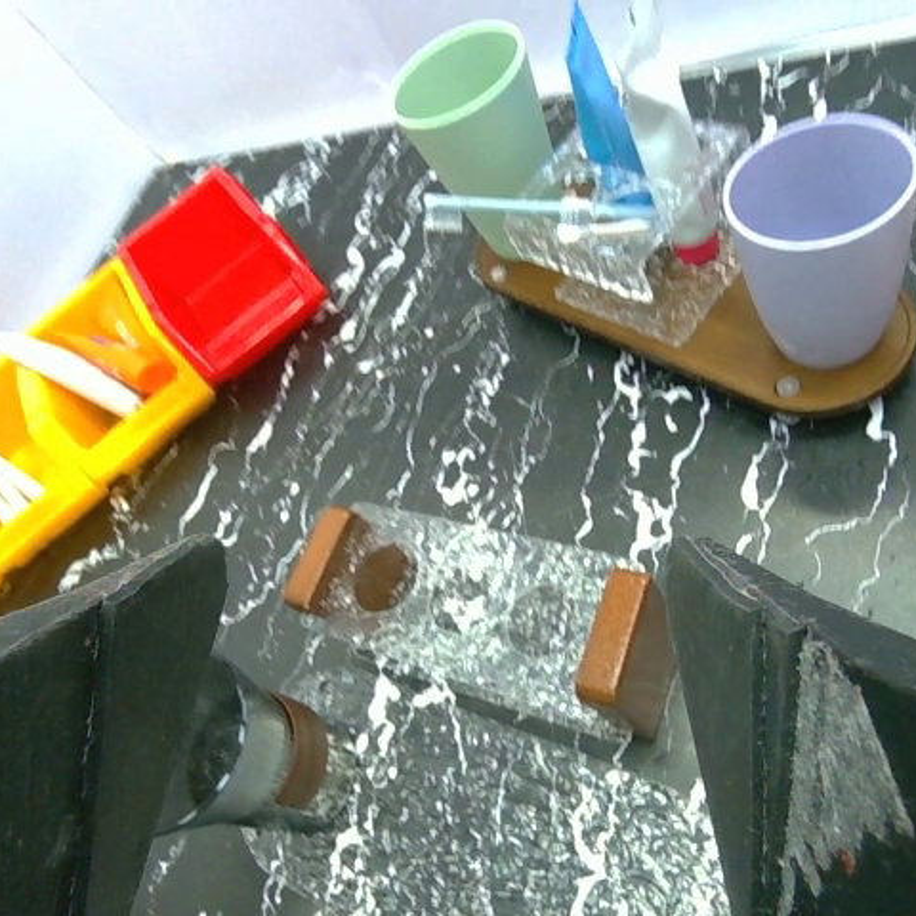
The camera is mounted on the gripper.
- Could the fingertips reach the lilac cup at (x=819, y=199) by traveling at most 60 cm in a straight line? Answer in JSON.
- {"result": true}
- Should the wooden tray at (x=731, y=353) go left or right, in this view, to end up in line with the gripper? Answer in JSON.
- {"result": "left"}
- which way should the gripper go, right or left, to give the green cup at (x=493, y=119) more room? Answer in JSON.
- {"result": "left"}
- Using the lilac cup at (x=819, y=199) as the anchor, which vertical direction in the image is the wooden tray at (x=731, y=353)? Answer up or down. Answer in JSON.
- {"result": "down"}
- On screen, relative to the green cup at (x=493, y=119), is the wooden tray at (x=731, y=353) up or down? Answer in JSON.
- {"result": "down"}
